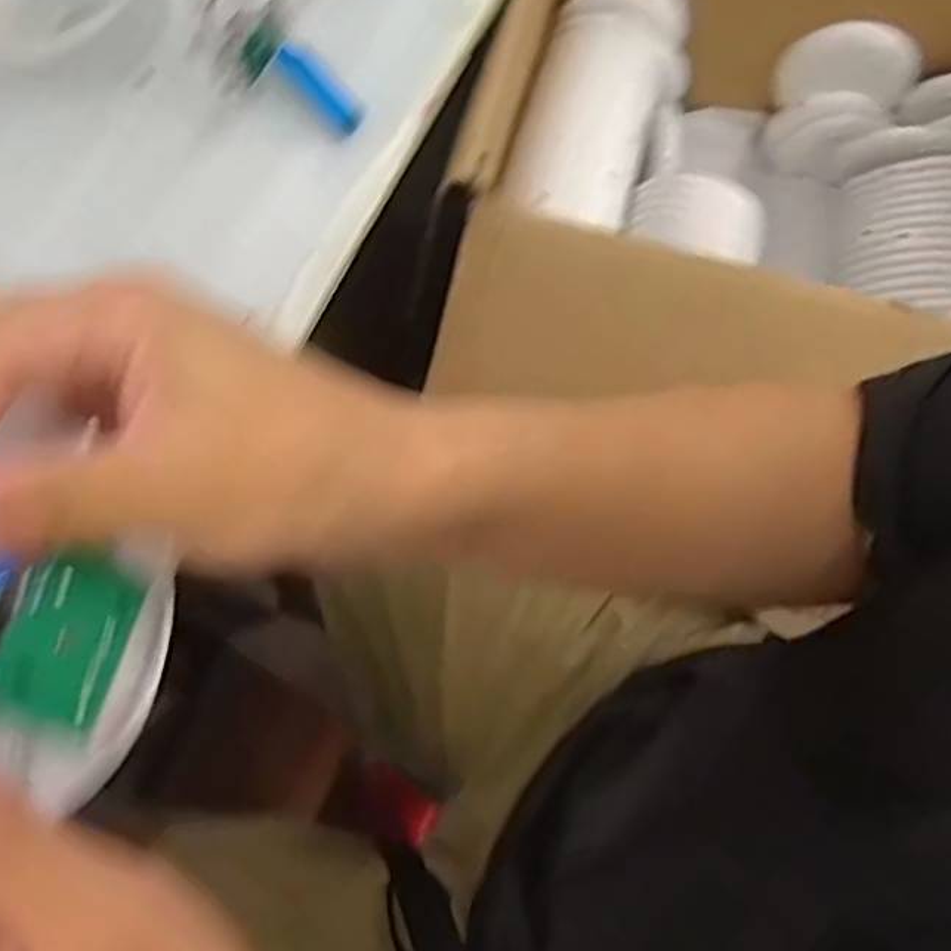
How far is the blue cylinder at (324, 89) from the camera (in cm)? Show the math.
Endpoints: (281, 46), (357, 127)
Real span ≈ 6.5 cm
Span in the image = √((357 − 281)² + (127 − 46)²) = 111 px
Focal length ≈ 890 px
Distance from the camera = focal length × real span ÷ span in the image = 890 × 6.5 ÷ 111 = 52.1 cm
